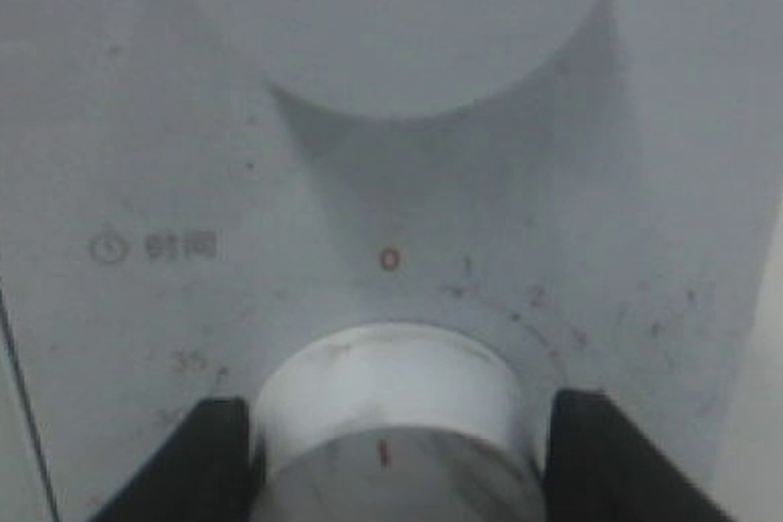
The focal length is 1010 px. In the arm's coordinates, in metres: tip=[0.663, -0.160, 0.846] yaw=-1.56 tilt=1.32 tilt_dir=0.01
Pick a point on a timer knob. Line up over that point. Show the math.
Timer knob: pixel (395, 518)
Spot straight below the gripper: (392, 468)
Gap right in the image: about 0.000 m
Gap up in the image: about -0.004 m
Image right, in the arm's axes = (cos(yaw), sin(yaw)) = (cos(-1.56), sin(-1.56)) = (0.011, -1.000)
Image up, in the arm's axes = (-sin(yaw), cos(yaw)) = (1.000, 0.011)
Move = gap right * image right + gap up * image up = 0.000 * (0.011, -1.000) + (-0.004) * (1.000, 0.011) = (-0.004, 0.000) m
Goal = tip + move = (0.663, -0.160) + (-0.004, 0.000) = (0.659, -0.160) m
Distance to move = sqrt((-0.004)^2 + 0.000^2) = 0.004 m
Lined up to begin with (within 0.02 m)? 0.004 < 0.02, so yes
